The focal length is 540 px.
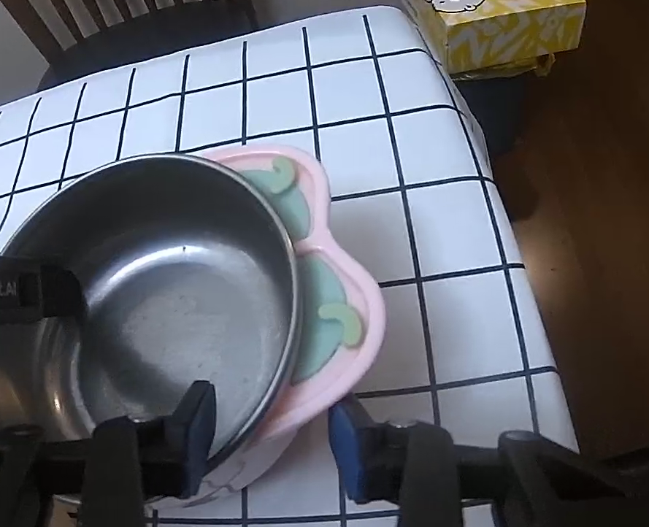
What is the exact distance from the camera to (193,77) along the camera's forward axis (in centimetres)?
31.5

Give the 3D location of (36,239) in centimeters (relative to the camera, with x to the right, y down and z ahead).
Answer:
(-10.2, -0.9, 17.5)

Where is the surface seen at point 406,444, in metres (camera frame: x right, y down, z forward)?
(0.015, 0.033, 0.095)

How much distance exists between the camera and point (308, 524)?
190mm

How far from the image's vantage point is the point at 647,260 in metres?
0.976

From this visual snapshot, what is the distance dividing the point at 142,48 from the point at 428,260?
80.5 centimetres

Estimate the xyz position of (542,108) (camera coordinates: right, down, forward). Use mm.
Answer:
(522, -365, 1184)

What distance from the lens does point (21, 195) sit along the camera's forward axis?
29.6 centimetres

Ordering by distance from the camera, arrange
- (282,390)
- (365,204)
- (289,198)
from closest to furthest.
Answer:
1. (282,390)
2. (289,198)
3. (365,204)

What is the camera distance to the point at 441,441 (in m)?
0.091

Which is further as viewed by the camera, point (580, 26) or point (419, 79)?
point (580, 26)

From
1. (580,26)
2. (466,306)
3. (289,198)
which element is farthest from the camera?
(580,26)

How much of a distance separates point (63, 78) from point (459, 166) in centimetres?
86.2

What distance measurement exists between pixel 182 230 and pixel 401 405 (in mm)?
106

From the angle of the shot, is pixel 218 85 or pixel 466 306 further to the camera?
pixel 218 85

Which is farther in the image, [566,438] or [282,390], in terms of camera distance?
[566,438]

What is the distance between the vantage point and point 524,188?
1.094 m

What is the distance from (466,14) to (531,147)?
444 millimetres

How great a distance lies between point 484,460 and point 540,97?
1.290 m

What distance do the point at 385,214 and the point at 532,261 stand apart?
858 millimetres

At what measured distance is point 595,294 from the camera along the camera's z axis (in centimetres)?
96.8

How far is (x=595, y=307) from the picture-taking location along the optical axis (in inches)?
37.63

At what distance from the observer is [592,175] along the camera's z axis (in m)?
1.084
